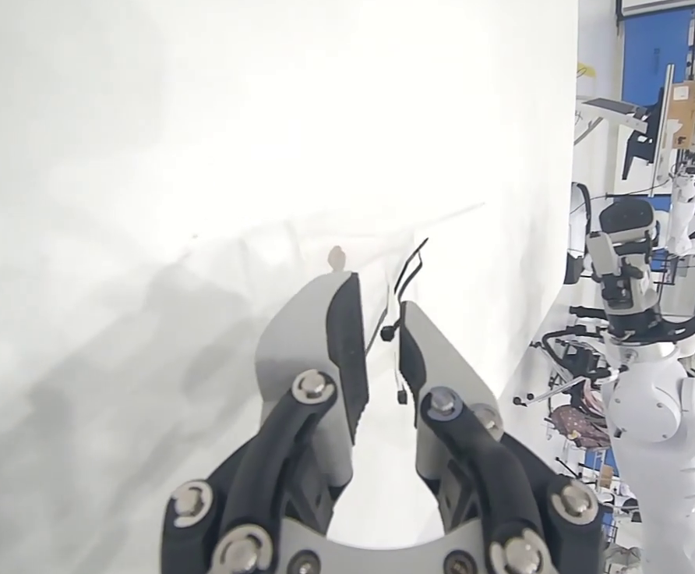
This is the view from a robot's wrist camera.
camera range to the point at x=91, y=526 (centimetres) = 10.3
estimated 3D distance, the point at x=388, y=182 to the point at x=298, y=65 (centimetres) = 7.3
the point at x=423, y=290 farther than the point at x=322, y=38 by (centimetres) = 8.7
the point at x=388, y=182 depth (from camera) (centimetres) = 19.8
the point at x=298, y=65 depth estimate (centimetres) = 14.5
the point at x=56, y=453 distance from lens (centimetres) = 9.6
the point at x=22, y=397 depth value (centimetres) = 9.0
